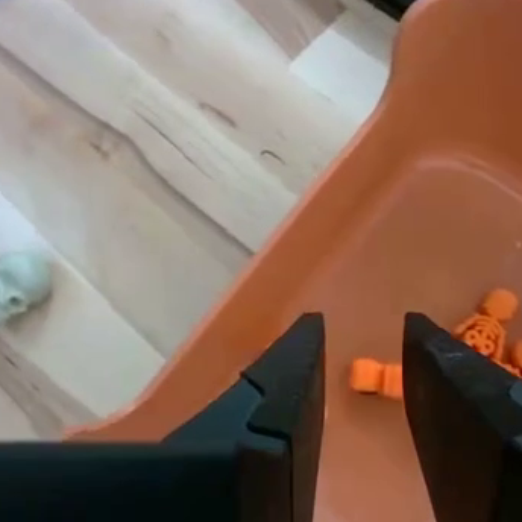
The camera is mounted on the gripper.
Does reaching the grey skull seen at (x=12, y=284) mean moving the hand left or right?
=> Left!
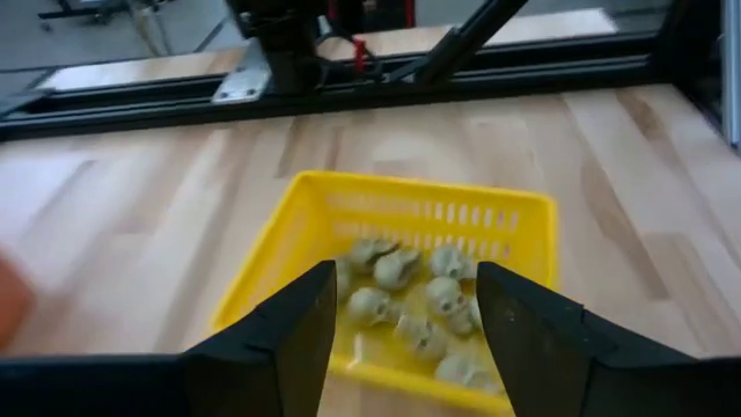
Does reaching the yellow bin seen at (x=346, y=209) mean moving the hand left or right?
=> Left!
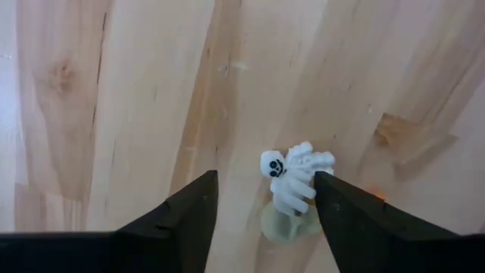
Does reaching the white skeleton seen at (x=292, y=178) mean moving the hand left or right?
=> Right!
